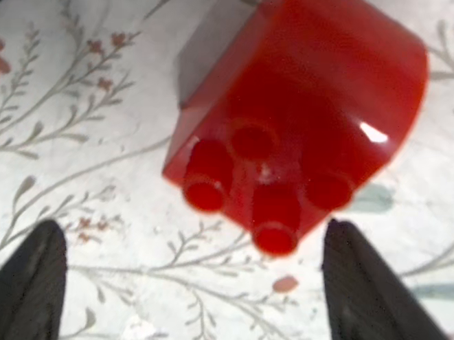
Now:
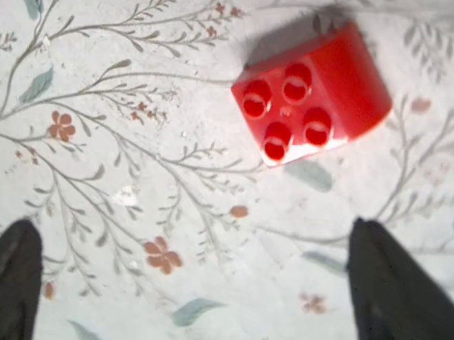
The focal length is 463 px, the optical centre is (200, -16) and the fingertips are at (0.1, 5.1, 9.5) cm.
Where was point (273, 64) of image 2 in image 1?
[212, 89]
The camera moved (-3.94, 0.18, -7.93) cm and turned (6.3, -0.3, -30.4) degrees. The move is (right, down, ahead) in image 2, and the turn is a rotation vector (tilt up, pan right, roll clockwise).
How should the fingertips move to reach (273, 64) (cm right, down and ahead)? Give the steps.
Same point in image 1: (212, 89)
Lens distortion: small
Corrected for the turn = (212, 89) rotated by (-6.3, 0.3, 30.4) degrees = (145, 134)
Shift in x = 145 - 273 = -128 px
Pixels from centre = 145 - 200 = -55 px
Depth = (focal length * move right - pixels from centre * move ahead) / shift = (463 * (-3.94) - (-55) * (-7.93)) / (-128) = (-1824.22 - 436.15) / (-128) = -2260.37 / (-128) = 17.7 cm
Right of the camera ~ 2.8 cm
Down from the camera ~ 2.9 cm
Offset = (right, down, depth) - fingertips = (2.8, 2.9, 17.7) - (0.1, 5.1, 9.5) = (2.7, -2.2, 8.2) cm
Would closing now pinch that exact spot? no
